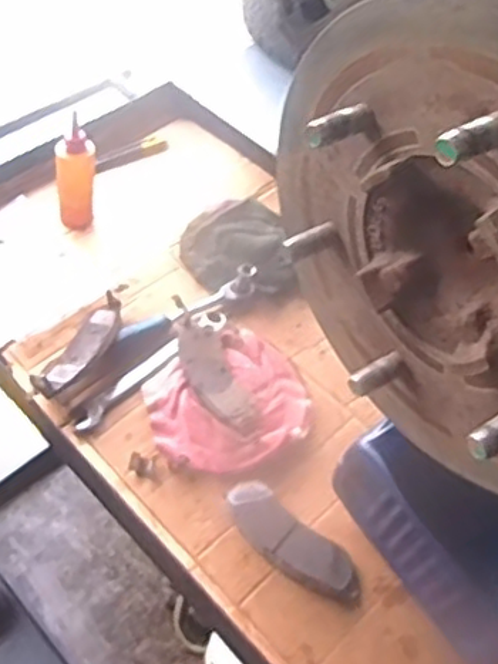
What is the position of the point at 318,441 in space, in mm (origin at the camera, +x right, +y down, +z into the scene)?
(63, 101, 771)

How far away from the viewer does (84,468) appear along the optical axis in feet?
2.413

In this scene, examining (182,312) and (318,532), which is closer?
(318,532)

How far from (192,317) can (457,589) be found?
1.208 feet

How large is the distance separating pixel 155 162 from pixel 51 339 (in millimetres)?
324

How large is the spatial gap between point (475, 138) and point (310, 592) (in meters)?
0.540

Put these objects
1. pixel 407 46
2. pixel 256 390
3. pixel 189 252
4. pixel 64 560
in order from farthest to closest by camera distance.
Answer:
pixel 64 560 > pixel 189 252 > pixel 256 390 > pixel 407 46

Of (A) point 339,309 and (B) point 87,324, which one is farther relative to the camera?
(B) point 87,324

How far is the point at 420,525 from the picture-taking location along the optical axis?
0.666m

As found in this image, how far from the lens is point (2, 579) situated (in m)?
1.426

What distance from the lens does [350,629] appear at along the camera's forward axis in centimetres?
71.3

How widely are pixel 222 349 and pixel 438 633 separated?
0.330m

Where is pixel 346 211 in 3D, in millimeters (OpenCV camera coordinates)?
(45, -57, 371)

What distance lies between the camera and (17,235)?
2.972 ft

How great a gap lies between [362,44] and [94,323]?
563 mm

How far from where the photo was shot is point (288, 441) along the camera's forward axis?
776mm

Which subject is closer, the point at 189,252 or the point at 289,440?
the point at 289,440

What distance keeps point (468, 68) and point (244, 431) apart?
1.781ft

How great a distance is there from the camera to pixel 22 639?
1.375 meters

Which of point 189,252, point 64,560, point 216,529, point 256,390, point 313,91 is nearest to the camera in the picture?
point 313,91

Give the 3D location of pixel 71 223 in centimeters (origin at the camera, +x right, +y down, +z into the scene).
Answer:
(-21.5, -13.2, 93.7)

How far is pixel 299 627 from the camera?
71.0 centimetres

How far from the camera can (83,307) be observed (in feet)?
2.798
